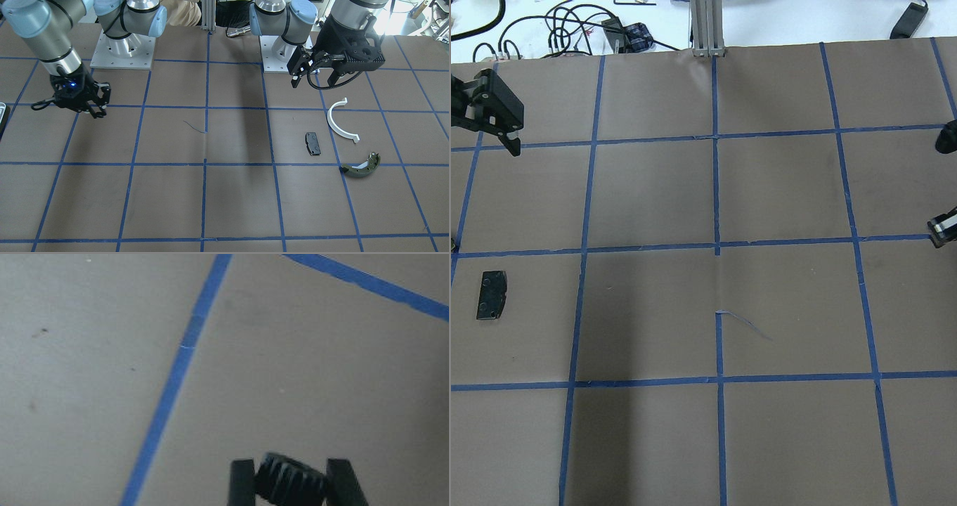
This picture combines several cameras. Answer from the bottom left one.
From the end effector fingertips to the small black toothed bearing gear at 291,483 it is 15 millimeters.
